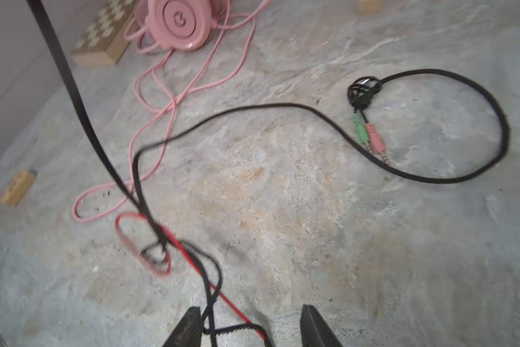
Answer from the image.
Q: Taking x to grow rightward, would the offset dx = x_centre - x_object for the pink over-ear headphones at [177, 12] be positive or negative?
(A) negative
(B) positive
A: B
Q: If a robot misplaced the pink over-ear headphones onto the pink plug's location, which direction in the image fixes it, right or left?
(A) right
(B) left
A: B
Q: If someone denied that the pink plug is nearer the camera than the pink over-ear headphones, would they be right or wrong?
(A) right
(B) wrong
A: B
